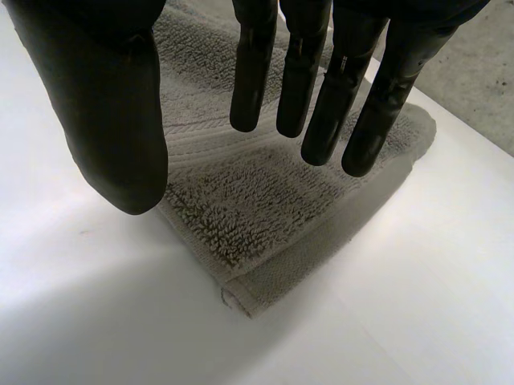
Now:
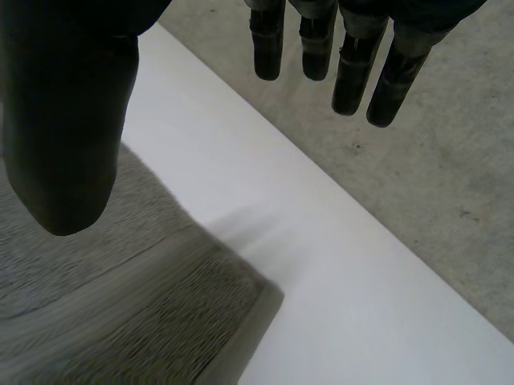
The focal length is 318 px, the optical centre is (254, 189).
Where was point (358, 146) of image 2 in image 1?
[504, 83]
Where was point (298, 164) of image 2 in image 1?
[429, 108]
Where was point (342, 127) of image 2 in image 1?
[483, 63]
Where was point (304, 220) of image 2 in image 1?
[448, 159]
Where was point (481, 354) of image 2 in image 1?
out of view
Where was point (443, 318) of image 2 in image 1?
out of view
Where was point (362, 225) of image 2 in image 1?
[511, 170]
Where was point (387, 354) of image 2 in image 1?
out of view
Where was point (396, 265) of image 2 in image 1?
out of view
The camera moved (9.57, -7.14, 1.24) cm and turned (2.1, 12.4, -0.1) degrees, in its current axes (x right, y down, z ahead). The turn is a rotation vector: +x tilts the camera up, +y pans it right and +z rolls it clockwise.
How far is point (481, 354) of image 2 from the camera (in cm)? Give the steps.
In image 1: out of view, so can't triangulate
Depth ≈ 45.2 cm
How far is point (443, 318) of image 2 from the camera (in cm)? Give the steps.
In image 1: out of view, so can't triangulate
Depth ≈ 47.2 cm
